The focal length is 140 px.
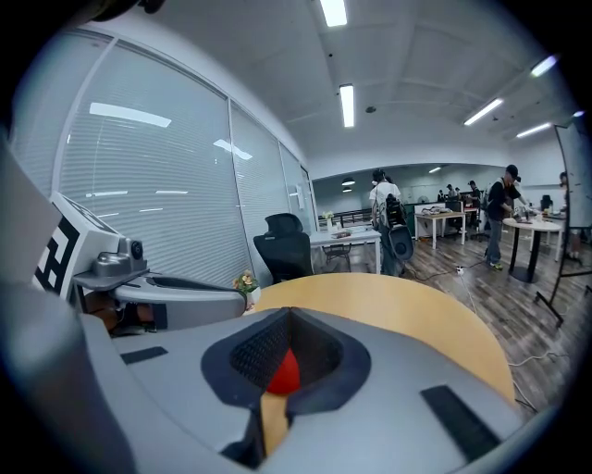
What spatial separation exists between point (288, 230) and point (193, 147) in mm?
861

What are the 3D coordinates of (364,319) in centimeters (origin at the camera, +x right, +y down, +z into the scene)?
(23.5, 26.0, 38.9)

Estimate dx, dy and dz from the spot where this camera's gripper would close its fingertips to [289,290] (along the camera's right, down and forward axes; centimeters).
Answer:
(-0.7, 20.8, 59.5)

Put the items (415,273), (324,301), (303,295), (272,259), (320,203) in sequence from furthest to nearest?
(320,203)
(415,273)
(272,259)
(303,295)
(324,301)

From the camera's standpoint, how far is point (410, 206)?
324.0 cm

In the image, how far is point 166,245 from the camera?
0.546 m

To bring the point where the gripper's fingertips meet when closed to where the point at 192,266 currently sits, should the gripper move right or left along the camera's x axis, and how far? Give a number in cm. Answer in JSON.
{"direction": "left", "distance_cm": 54.8}

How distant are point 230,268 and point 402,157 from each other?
15.091 feet

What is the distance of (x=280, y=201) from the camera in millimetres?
1813

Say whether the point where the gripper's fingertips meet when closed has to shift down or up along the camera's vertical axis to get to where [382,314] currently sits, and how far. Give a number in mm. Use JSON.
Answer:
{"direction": "down", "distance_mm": 197}

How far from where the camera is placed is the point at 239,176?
1076 mm

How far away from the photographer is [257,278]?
1.172 m

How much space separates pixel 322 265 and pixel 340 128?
3571mm

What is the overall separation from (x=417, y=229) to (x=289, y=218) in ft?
12.992

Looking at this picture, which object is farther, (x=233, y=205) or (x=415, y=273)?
(x=415, y=273)

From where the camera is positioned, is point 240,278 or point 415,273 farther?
point 415,273

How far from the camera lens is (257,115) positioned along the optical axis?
4.521 ft

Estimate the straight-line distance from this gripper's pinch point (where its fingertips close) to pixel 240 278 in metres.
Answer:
0.561

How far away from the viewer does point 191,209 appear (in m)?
0.696

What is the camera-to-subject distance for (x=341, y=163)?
3.463 metres

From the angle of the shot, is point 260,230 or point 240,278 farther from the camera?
point 260,230

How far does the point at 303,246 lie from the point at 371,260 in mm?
2334

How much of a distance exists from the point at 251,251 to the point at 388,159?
4132 mm

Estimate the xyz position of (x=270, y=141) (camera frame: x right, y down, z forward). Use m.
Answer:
(-0.306, -1.371, 1.689)

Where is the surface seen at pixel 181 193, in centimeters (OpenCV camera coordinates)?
(-61.8, -26.2, 63.7)

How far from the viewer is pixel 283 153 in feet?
6.835

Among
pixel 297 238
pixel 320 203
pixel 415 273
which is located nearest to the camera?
pixel 297 238
